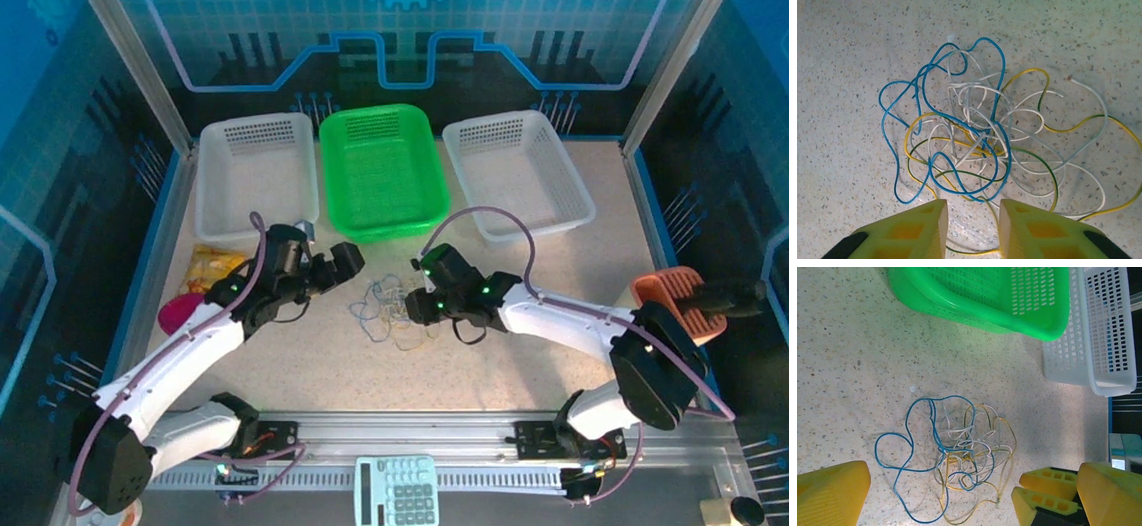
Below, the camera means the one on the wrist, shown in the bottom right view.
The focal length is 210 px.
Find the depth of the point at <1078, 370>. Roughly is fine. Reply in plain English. About 348 millimetres.
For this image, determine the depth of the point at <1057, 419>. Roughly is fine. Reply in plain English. Somewhere near 452 millimetres.
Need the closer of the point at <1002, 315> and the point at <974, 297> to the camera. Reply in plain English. Pretty sure it's the point at <1002, 315>.
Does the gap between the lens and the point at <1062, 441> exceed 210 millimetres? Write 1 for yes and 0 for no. 1
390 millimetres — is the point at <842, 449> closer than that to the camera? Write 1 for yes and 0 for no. 1
